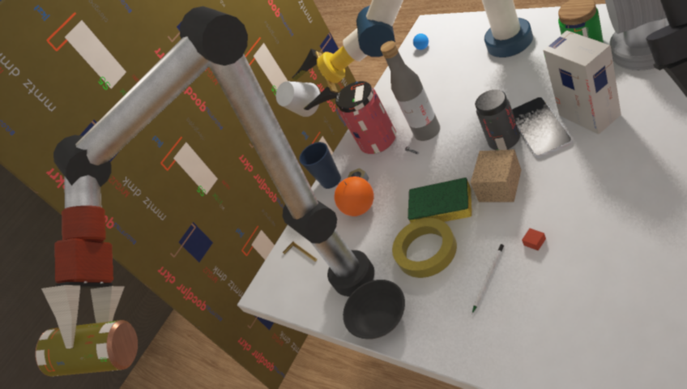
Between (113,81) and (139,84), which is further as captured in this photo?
(113,81)

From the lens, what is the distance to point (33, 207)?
183.7 cm

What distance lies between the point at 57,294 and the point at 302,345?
1212 millimetres

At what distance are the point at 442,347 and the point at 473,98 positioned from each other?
22.85 inches

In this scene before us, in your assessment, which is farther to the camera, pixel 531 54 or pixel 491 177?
pixel 531 54

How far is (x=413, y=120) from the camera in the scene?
49.34 inches

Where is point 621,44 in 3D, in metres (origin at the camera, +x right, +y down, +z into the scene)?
(0.538, -0.291, 1.179)

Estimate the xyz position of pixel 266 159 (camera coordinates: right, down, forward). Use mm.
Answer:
(-113, -52, 899)

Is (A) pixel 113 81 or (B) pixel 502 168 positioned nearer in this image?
(B) pixel 502 168

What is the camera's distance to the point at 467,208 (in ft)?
3.593

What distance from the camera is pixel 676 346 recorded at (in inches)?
32.34

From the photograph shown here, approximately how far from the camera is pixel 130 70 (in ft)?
4.414

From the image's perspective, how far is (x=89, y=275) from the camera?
850mm

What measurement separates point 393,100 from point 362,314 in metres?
0.570

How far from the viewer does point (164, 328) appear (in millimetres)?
2258

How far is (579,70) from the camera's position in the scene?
102.1 cm

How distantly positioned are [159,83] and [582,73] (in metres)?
0.680

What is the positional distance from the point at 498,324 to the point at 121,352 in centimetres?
55.6

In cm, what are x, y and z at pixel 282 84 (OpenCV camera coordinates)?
(-14.4, -25.9, 144.0)

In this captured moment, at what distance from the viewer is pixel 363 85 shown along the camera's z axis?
4.154 ft

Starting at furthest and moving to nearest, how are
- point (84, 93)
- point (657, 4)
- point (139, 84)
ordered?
1. point (84, 93)
2. point (657, 4)
3. point (139, 84)

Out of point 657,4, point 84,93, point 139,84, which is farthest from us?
point 84,93

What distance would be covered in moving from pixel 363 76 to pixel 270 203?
119.2 cm
